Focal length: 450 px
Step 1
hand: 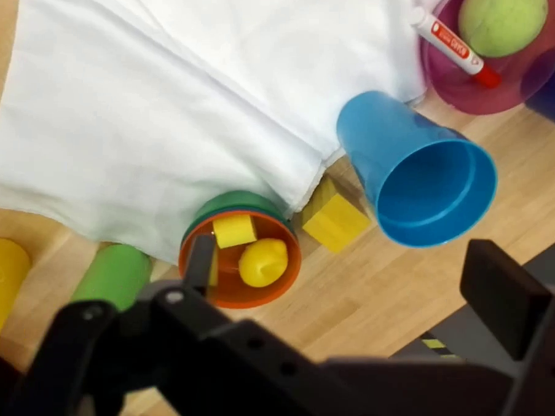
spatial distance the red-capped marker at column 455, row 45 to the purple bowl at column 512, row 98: 3.3 inches
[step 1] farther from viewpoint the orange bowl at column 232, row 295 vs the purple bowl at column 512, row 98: The orange bowl
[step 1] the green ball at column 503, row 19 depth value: 13.9 inches
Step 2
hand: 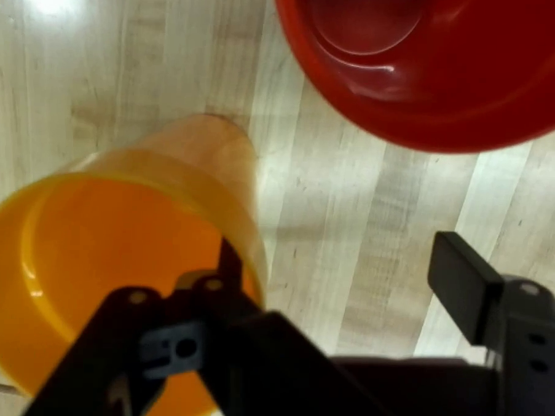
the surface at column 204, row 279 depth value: 4.8 inches
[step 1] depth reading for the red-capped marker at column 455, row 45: 14.6 inches
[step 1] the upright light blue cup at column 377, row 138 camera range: 13.8 inches
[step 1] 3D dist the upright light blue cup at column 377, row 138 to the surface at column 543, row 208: 11.0 inches
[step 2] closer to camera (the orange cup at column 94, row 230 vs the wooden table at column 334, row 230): The orange cup
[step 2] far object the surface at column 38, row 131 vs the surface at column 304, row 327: The surface at column 304, row 327
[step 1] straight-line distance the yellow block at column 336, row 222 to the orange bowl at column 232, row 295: 5.5 inches
